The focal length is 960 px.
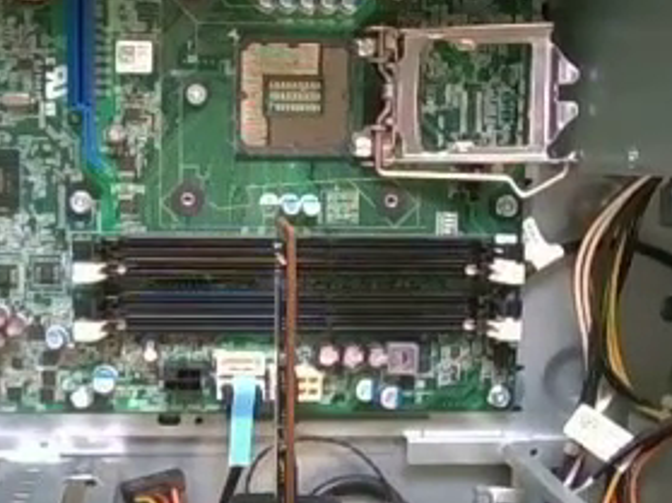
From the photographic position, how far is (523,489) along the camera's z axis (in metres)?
0.366

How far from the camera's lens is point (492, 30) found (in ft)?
1.108

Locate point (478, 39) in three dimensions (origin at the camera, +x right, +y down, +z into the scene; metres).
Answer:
(0.048, -0.073, 0.340)

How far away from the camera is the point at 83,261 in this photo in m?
0.322

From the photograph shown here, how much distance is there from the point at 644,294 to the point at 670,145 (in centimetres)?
12.1

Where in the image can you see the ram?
(287, 403)

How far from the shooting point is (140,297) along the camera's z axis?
1.114 ft

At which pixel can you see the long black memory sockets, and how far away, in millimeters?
(391,309), 355 millimeters

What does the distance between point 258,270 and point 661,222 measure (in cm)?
15.8

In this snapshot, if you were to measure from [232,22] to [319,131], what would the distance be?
5.0 cm

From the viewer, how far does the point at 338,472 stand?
0.378 m

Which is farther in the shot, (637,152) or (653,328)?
(653,328)

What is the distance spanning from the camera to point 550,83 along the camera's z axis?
0.335 metres

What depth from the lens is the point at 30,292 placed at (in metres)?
0.339

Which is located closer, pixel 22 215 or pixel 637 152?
pixel 637 152

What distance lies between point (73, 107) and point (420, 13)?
5.07 inches

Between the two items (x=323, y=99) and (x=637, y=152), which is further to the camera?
(x=323, y=99)

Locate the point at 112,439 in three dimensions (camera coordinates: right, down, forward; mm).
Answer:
(-87, 73, 359)

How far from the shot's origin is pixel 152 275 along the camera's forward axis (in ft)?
1.115
